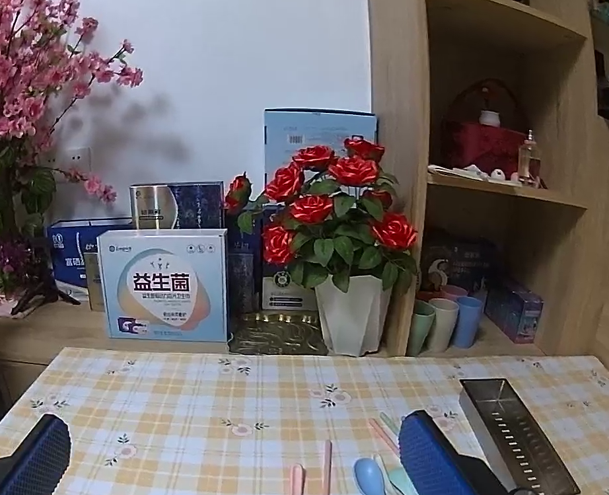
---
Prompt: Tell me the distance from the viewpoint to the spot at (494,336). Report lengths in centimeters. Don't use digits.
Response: ninety-four centimetres

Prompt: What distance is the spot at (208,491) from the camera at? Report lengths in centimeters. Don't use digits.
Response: forty centimetres

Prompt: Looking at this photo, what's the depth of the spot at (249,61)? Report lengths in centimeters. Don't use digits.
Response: ninety-eight centimetres

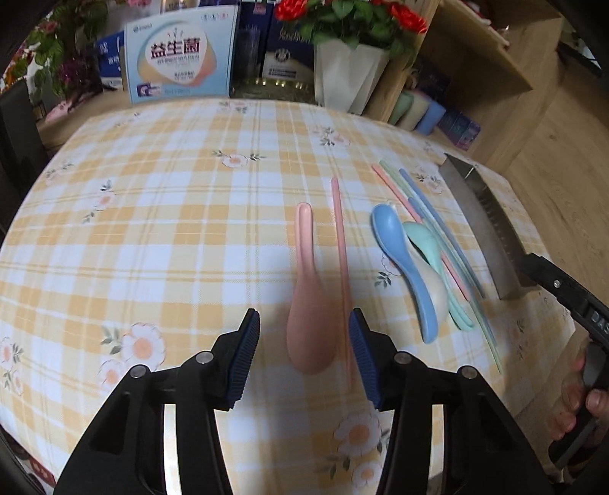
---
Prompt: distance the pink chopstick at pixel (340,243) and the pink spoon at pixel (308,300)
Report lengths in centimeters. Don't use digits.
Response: seven centimetres

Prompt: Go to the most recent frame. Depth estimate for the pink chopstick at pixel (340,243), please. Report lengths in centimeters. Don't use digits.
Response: twenty-two centimetres

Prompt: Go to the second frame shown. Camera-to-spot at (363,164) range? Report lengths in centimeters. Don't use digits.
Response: thirty-two centimetres

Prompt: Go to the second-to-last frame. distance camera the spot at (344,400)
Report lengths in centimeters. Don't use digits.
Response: sixty-two centimetres

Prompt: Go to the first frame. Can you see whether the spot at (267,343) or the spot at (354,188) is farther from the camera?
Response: the spot at (267,343)

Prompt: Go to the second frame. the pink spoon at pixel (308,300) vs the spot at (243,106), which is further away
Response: the spot at (243,106)

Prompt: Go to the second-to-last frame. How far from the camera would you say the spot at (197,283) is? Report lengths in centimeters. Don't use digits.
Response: eighty-one centimetres

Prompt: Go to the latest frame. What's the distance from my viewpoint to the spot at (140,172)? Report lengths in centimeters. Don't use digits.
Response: twenty-two centimetres

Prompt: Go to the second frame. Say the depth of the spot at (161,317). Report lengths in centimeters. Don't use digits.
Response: fifteen centimetres

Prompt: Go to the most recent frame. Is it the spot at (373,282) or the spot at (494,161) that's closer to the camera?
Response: the spot at (373,282)

